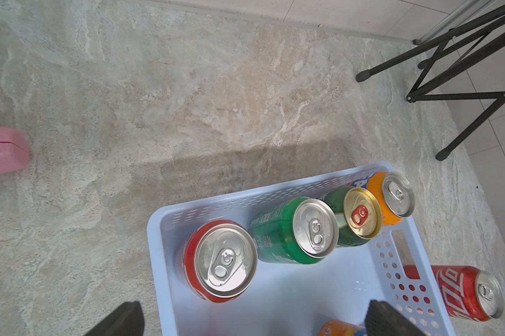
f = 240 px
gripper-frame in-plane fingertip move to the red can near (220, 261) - 3 centimeters left / 6 centimeters down.
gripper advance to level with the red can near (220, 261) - 8 centimeters.
